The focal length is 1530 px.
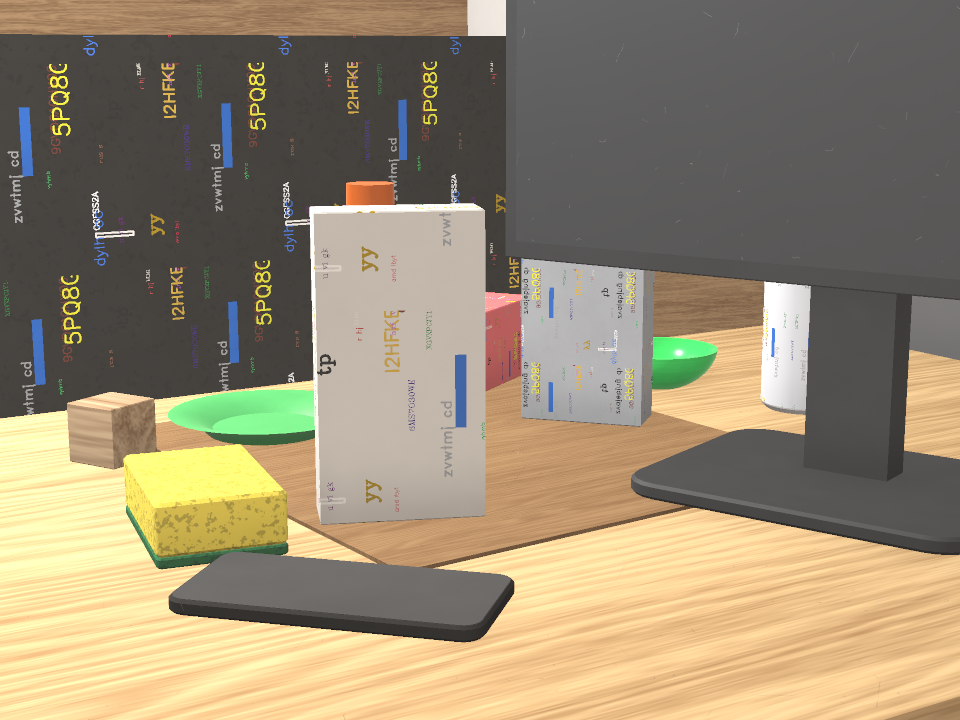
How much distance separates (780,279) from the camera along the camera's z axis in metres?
0.944

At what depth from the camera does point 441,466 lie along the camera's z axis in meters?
0.887

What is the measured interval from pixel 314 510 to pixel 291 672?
0.779 ft

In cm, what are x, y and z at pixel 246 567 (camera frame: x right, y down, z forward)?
(-12.1, 10.7, 79.3)

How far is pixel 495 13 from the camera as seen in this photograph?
13.127 feet

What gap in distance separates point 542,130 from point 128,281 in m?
0.590

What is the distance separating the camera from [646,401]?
1126mm

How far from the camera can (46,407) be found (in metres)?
1.455

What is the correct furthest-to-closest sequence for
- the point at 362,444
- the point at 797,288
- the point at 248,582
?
the point at 797,288
the point at 362,444
the point at 248,582

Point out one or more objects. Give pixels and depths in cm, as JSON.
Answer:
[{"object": "phone", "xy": [346, 596], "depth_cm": 75.0}, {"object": "plate", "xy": [251, 416], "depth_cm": 113.0}]

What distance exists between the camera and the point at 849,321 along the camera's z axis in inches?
36.68

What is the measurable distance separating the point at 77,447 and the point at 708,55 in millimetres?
484

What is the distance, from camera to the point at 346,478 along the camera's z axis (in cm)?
87.9

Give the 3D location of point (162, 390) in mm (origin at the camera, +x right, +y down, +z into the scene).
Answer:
(-313, 30, 1513)

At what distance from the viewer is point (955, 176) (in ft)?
2.849

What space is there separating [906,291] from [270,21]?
3285mm

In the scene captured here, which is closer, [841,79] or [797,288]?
[841,79]

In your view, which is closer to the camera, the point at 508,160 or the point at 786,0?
the point at 786,0
